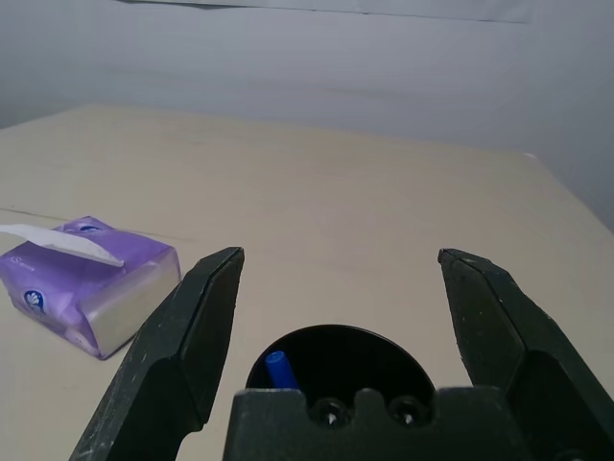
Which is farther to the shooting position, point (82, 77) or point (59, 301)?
point (82, 77)

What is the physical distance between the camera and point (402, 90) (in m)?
1.20

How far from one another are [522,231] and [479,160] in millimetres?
345

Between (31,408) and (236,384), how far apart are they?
0.472 ft

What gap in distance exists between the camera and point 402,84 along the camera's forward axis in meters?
1.19

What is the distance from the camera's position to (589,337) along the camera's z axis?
368 millimetres

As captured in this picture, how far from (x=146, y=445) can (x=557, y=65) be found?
1.37m

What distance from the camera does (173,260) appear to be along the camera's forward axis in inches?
13.70

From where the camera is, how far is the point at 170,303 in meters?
0.09

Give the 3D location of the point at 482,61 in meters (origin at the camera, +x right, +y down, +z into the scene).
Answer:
(0.528, -0.493, 1.113)

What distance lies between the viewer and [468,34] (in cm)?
108.3

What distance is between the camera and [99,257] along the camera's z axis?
299mm

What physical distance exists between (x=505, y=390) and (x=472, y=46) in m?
1.25

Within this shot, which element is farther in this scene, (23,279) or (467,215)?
(467,215)

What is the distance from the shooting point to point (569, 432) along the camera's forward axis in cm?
6.8

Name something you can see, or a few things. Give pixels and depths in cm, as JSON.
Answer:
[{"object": "cup", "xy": [337, 361], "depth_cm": 19.3}]

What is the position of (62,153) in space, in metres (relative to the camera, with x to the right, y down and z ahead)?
(-0.459, -0.141, 0.704)

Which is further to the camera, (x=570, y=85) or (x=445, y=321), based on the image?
(x=570, y=85)
